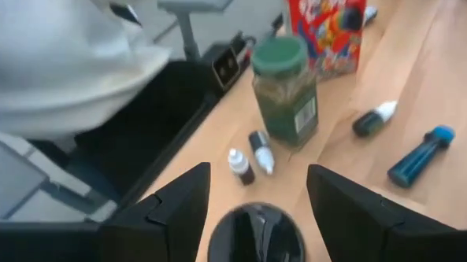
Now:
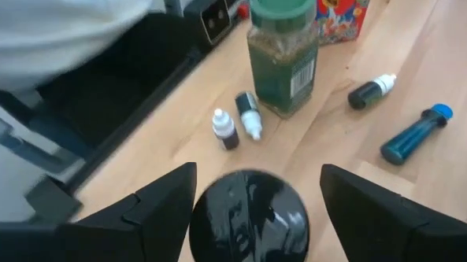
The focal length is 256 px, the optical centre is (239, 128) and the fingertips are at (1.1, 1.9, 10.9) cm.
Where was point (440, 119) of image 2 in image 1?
[442, 141]
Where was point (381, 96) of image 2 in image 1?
[383, 123]
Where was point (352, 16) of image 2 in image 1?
[348, 52]
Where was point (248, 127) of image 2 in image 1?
[261, 162]
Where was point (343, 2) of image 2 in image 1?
[338, 42]
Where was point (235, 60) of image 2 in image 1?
[246, 101]
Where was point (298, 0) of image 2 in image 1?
[292, 52]
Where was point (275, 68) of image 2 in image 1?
[279, 110]
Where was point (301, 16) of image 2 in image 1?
[295, 66]
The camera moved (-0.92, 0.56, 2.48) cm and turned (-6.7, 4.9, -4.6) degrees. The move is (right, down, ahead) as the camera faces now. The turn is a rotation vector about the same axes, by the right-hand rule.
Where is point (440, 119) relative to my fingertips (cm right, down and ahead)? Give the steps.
Match in image 1: (442, 141)
Lens distortion: small
With the camera's turn undone = (442, 141) rotated by (6.7, -4.9, 4.6) degrees = (408, 126)
Disparity in x = 408 − 440 = -32 px
Pixels from centre = 408 − 239 = 169 px
Depth = (focal length × move right − pixels from centre × move ahead) / disparity = (256 × (-0.92) − 169 × 2.48) / (-32) = (-235.52 − 419.12) / (-32) = -654.64 / (-32) = 20.5 cm
Right of the camera ≈ 16.3 cm
Down from the camera ≈ -0.8 cm
From the fingertips = (right, down, depth) − fingertips = (16.3, -0.8, 20.5) − (1.1, 1.9, 10.9) = (15.2, -2.7, 9.6) cm
Would closing now pinch that exact spot? no
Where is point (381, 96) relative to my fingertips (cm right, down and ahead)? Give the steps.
Match in image 1: (383, 123)
Lens distortion: small
With the camera's turn undone = (383, 123) rotated by (6.7, -4.9, 4.6) degrees = (357, 104)
Disparity in x = 357 − 381 = -24 px
Pixels from centre = 357 − 239 = 118 px
Depth = (focal length × move right − pixels from centre × move ahead) / disparity = (256 × (-0.92) − 118 × 2.48) / (-24) = (-235.52 − 292.64) / (-24) = -528.16 / (-24) = 22.0 cm
Right of the camera = (x − centre x) × depth / focal length = (381 − 239) × 22.0 / 256 = 12.2 cm
Down from the camera = (y − centre y) × depth / focal length = (96 − 128) × 22.0 / 256 = -2.8 cm
From the fingertips = (right, down, depth) − fingertips = (12.2, -2.8, 22.0) − (1.1, 1.9, 10.9) = (11.1, -4.7, 11.1) cm
Would closing now pinch that exact spot? no
